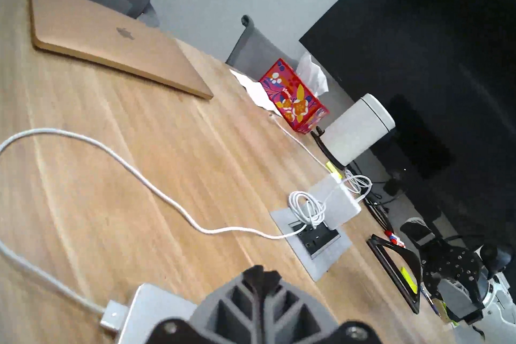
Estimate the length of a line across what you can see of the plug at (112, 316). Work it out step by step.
Physical size ≈ 1.7 cm
Edge pixels: (107, 330), (119, 303)
Apparent size = √((119 − 107)² + (330 − 303)²) = 30 px
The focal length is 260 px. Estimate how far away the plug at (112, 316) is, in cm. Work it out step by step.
Depth = focal length × physical size / apparent size = 260 × 1.7 / 30 = 14.7 cm
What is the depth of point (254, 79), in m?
0.917
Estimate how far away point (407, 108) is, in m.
0.987
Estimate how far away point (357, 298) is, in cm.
43.5
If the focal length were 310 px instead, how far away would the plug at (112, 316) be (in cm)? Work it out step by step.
Depth = focal length × physical size / apparent size = 310 × 1.7 / 30 = 17.6 cm
